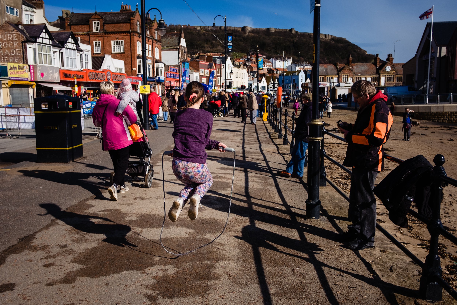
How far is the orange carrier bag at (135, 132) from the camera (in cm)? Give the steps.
Edge pixels: (130, 124), (137, 140)
Real span ≈ 29.3 cm
Span in pixels = √((137 − 130)² + (140 − 124)²) = 17 px
Focal length ≈ 380 px
Depth = focal length × real span / span in pixels = 380 × 29.3 / 17 = 654.9 cm
